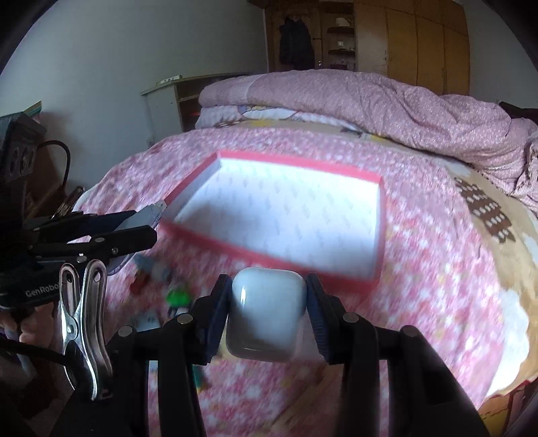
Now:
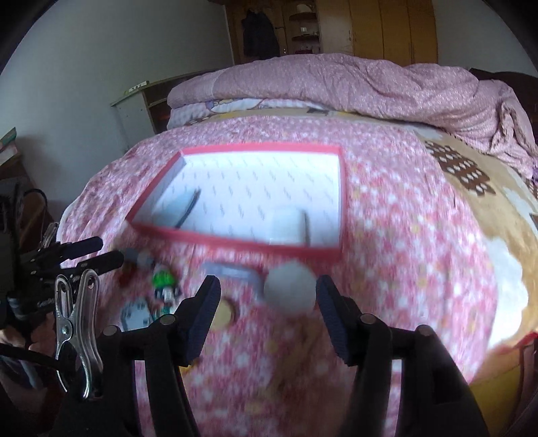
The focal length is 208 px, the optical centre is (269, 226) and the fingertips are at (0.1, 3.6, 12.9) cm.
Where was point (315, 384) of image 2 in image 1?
[322, 421]
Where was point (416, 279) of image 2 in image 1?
[433, 330]
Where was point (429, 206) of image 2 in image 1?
[457, 254]
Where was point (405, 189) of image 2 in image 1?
[436, 234]
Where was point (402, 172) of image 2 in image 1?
[434, 214]
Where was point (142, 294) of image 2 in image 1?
[153, 307]
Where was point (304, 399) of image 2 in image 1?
[308, 433]
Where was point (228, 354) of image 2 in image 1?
[239, 384]
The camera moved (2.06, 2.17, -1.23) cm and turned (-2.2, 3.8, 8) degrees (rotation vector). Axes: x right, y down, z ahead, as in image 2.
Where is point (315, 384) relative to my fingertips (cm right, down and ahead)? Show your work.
Same point in image 1: (322, 421)
Lens distortion: too large to triangulate
Depth by eye ≈ 13.1 cm
Right of the camera ≈ 3.8 cm
Down from the camera ≈ 13.0 cm
Offset = (right, down, depth) - fingertips = (3.8, 13.0, 13.1) - (0.1, 3.6, 12.9) = (3.7, 9.4, 0.2) cm
Between the fingers? no
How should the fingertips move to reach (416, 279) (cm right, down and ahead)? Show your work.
Same point in image 1: (433, 330)
Lens distortion: too large to triangulate
Depth by eye ≈ 16.4 cm
Right of the camera ≈ 14.6 cm
Down from the camera ≈ 5.3 cm
Offset = (right, down, depth) - fingertips = (14.6, 5.3, 16.4) - (0.1, 3.6, 12.9) = (14.5, 1.7, 3.5) cm
Between the fingers? no
